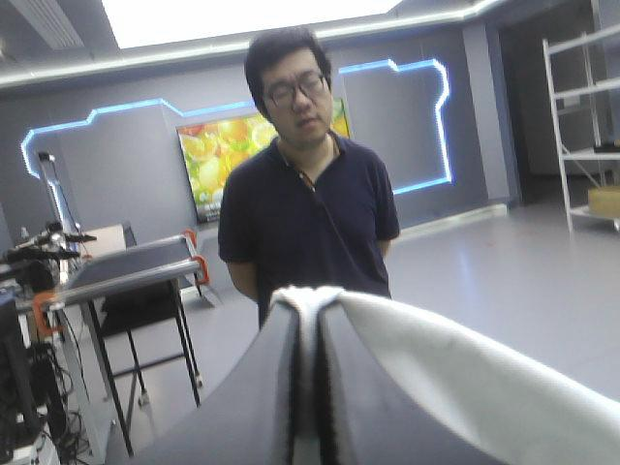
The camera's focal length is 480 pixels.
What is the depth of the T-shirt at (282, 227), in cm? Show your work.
Physical size ≈ 44.2 cm
Opposite edges: (218, 242), (394, 203)
Size in pixels = √((394 − 218)² + (242 − 203)²) = 180 px
Distance = focal length × physical size ÷ size in pixels = 480 × 44.2 ÷ 180 = 117.9 cm
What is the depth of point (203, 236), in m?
5.257
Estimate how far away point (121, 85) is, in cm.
511.3
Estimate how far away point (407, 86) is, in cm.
590.3
